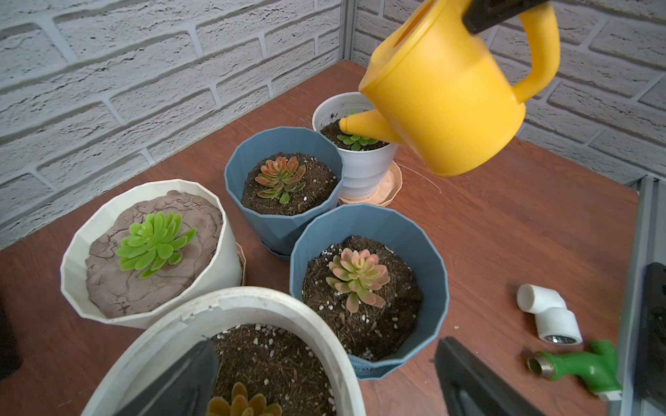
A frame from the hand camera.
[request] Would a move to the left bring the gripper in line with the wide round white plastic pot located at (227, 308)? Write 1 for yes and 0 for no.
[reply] 1
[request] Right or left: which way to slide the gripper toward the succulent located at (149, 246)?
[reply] left
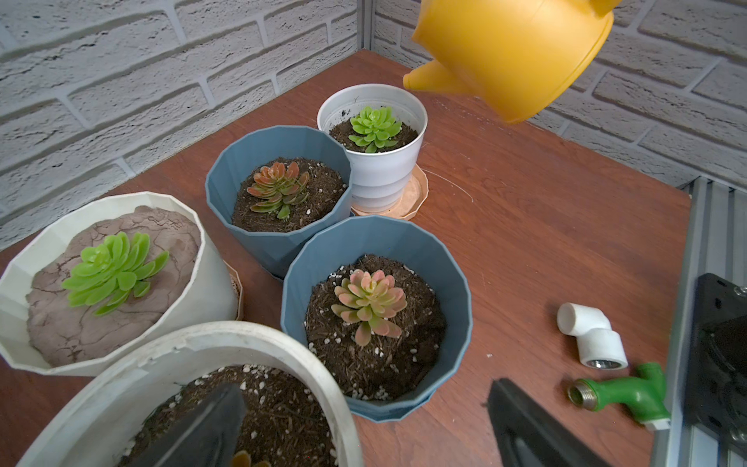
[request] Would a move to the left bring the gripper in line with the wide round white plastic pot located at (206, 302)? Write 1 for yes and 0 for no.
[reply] 1
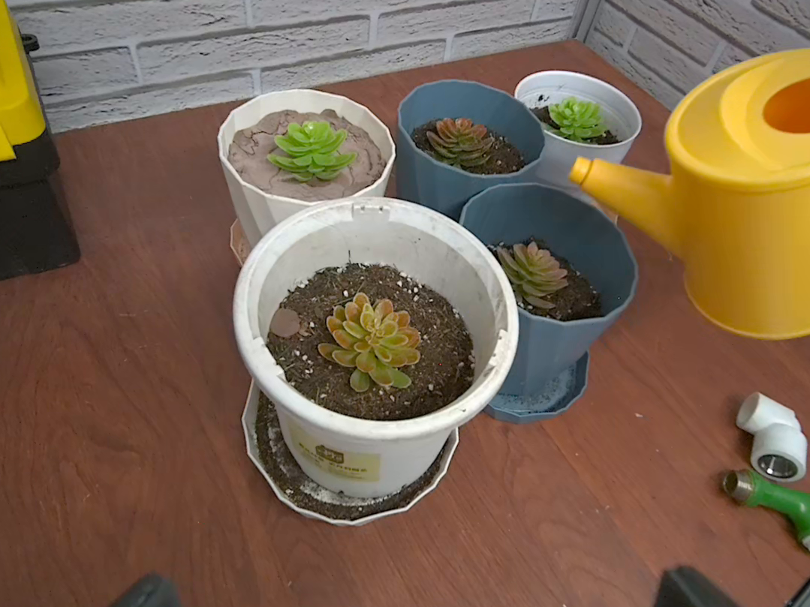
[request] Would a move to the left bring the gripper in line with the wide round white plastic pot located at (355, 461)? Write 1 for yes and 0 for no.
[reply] 1
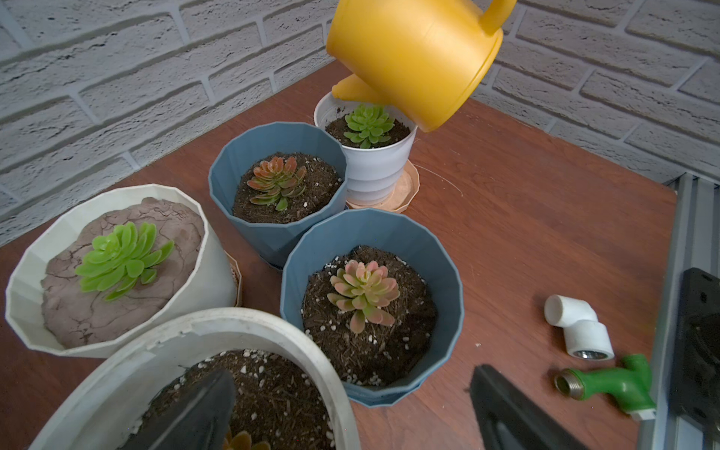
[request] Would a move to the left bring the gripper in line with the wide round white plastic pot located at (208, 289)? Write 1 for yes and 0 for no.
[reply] 1
